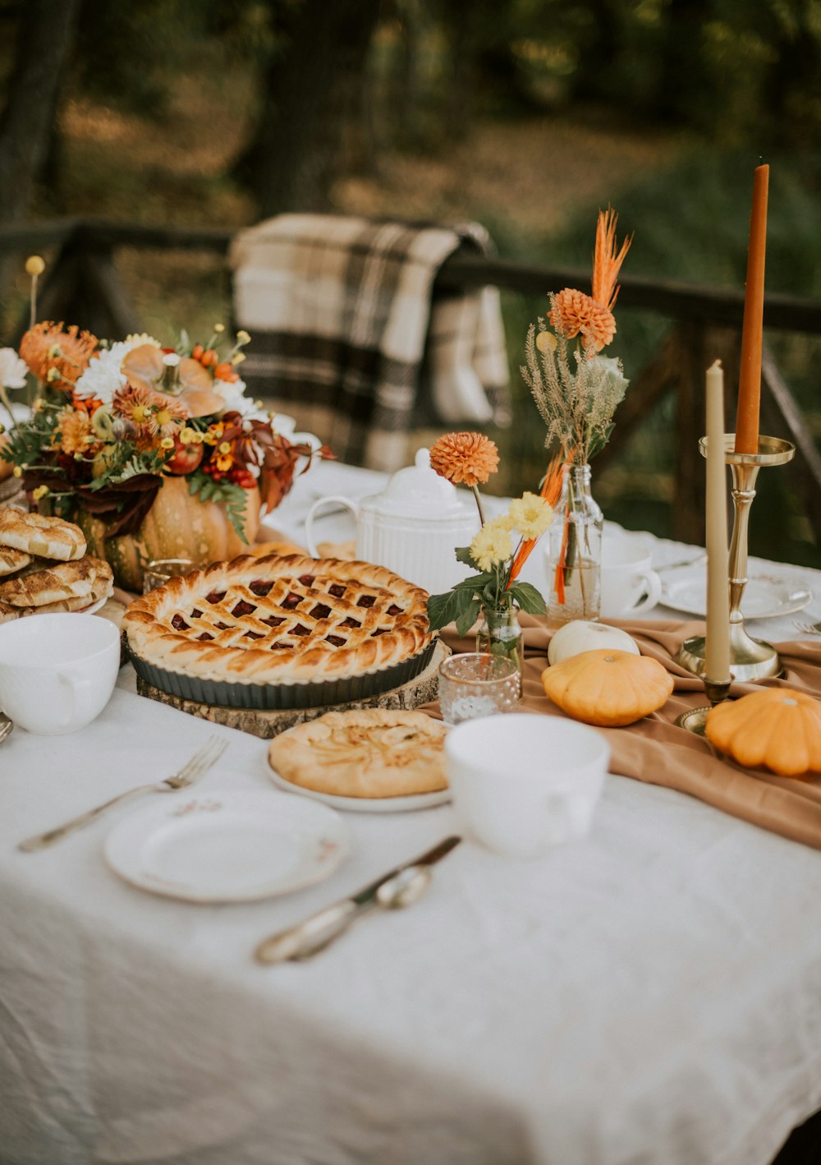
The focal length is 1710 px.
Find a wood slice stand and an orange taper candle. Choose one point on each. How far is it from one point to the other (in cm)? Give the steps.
Wood slice stand: at (302, 716), depth ~ 140.6 cm
Orange taper candle: at (754, 320), depth ~ 141.2 cm
Offset across the image ~ 49.5 cm
Depth offset = 141.2 - 140.6 = 0.6 cm
Distance = sqrt(offset across the image**2 + depth offset**2) = sqrt(49.5**2 + 0.6**2) = 49.5 cm
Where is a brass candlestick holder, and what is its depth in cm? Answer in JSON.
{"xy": [743, 496], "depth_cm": 145.8}
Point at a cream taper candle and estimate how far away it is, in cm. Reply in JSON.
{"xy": [717, 532], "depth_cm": 126.2}
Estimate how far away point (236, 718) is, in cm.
141.1
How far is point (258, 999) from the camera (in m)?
1.102
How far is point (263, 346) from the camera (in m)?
3.232
